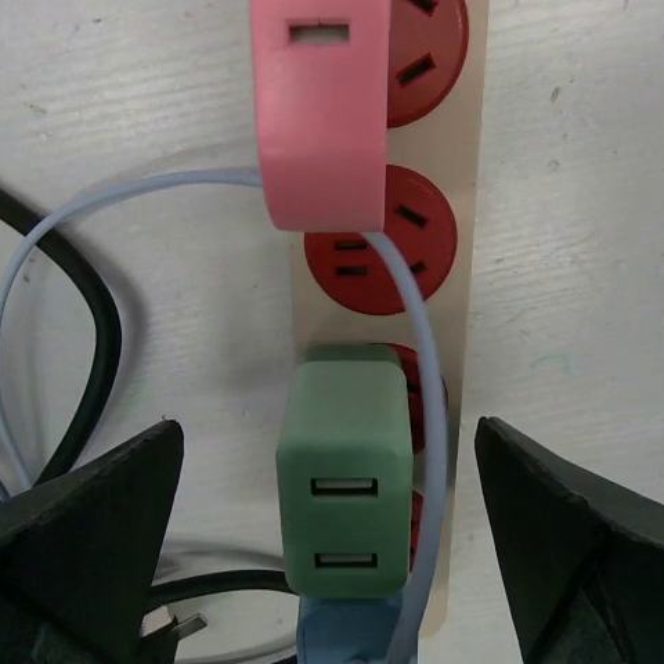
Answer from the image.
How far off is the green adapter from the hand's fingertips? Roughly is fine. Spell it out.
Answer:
five centimetres
